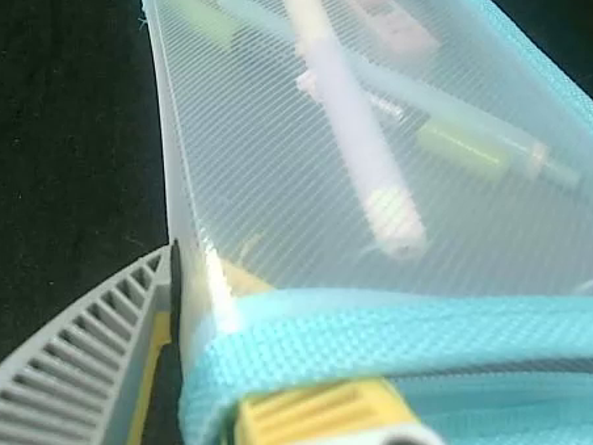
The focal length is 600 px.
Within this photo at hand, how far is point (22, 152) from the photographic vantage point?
238 millimetres

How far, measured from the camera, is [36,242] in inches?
9.18

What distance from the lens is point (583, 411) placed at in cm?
12.2

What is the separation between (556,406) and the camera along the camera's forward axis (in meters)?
0.122

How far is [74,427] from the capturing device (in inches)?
3.34

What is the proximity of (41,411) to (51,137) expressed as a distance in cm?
17.9

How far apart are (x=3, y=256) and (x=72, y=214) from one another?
31mm

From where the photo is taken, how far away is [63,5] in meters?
0.251

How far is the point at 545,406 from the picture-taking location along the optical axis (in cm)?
12.1

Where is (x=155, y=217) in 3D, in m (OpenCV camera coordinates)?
(-0.058, -0.002, 0.241)

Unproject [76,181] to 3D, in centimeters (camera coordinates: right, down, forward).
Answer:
(-9.1, -1.7, 23.9)

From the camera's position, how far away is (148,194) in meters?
0.242

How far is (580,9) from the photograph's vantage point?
271 mm

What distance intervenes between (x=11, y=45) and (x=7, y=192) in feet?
0.216

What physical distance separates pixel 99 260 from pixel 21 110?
0.073 metres

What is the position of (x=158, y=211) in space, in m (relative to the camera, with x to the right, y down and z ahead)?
(-0.057, -0.004, 0.242)

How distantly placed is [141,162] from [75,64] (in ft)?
0.174
